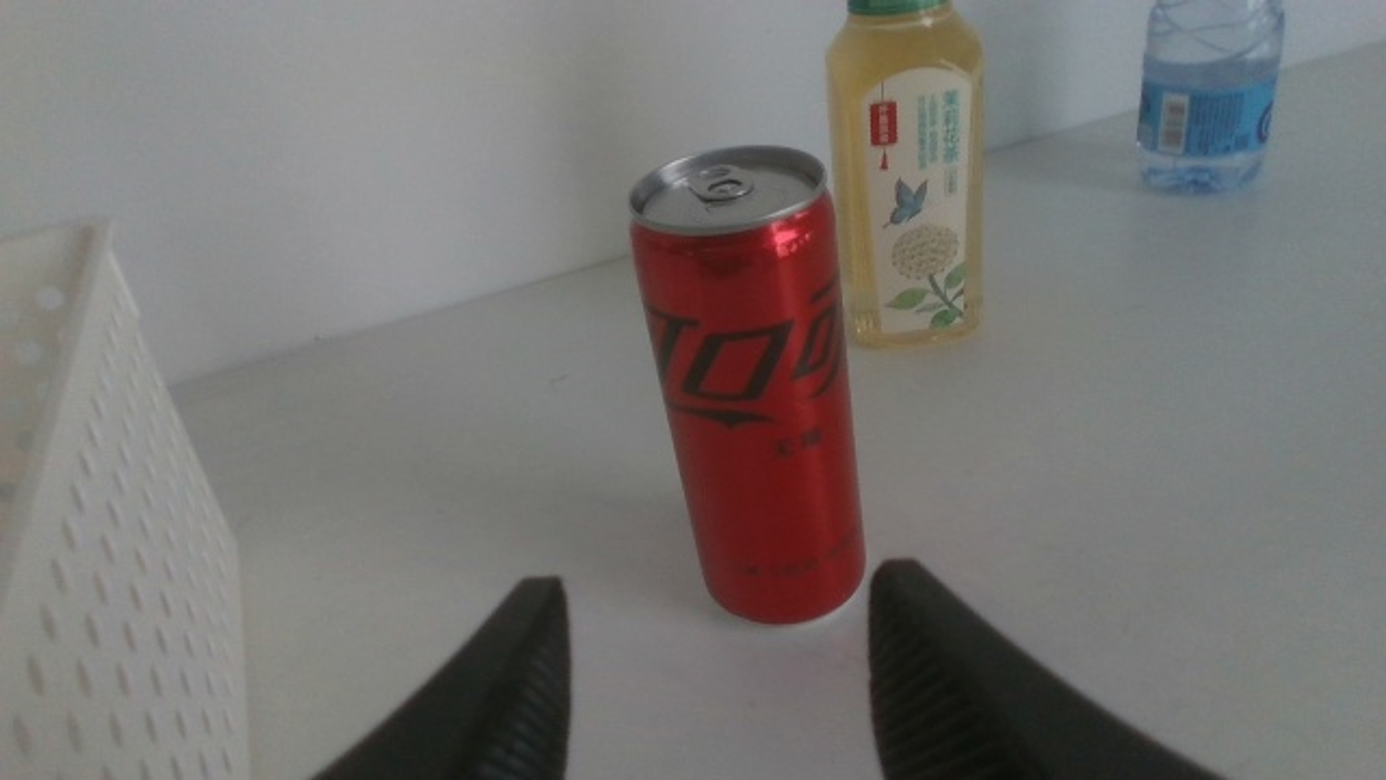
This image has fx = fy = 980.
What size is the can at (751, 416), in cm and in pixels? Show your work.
Real size ≈ 14.8 cm
Edge pixels: (724, 148), (772, 622)
Size in pixels = √((772 − 724)² + (622 − 148)²) = 476 px
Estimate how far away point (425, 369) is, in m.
0.516
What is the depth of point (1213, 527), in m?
0.321
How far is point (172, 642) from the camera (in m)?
0.258
